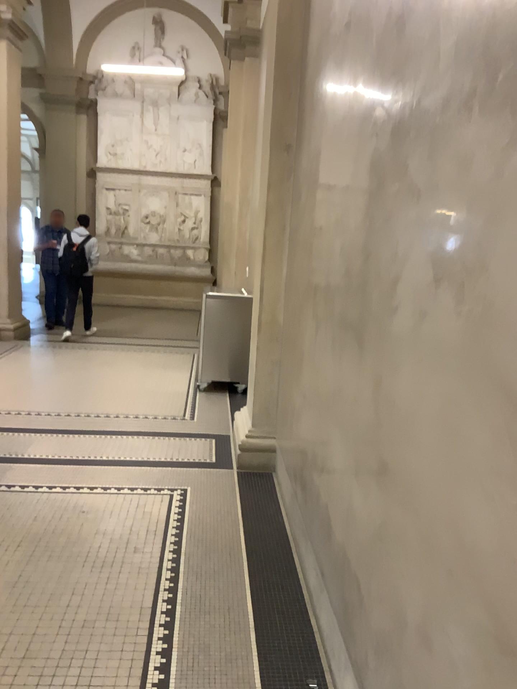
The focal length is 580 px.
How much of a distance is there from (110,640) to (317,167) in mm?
2270

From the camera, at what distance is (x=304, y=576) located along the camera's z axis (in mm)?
2635

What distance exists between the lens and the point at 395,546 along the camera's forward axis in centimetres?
149

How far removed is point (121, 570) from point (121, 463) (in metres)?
1.33

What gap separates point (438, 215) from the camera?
1312mm

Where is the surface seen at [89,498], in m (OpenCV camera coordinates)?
(-1.00, 0.91, 3.39)

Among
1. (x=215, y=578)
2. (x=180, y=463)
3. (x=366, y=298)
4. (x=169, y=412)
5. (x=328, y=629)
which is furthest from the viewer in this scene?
(x=169, y=412)

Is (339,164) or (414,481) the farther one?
(339,164)

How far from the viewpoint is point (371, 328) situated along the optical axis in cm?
184

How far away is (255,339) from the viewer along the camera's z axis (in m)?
4.08

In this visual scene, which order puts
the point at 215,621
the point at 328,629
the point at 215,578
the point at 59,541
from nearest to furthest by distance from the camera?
the point at 328,629, the point at 215,621, the point at 215,578, the point at 59,541

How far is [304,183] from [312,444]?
1438mm

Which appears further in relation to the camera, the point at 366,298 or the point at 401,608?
the point at 366,298

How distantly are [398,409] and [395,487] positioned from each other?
0.20 meters

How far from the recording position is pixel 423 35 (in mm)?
1472

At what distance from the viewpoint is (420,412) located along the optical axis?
1.37 meters

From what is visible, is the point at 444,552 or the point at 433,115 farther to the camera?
the point at 433,115

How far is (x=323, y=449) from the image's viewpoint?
2426 mm

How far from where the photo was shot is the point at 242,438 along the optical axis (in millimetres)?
4152

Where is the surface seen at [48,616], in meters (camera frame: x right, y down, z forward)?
(-0.85, 1.10, 2.33)

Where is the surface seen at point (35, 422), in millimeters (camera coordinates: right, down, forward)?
(-1777, 634, 4570)

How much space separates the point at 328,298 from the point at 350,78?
877 mm

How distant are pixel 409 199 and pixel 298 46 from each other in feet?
7.81
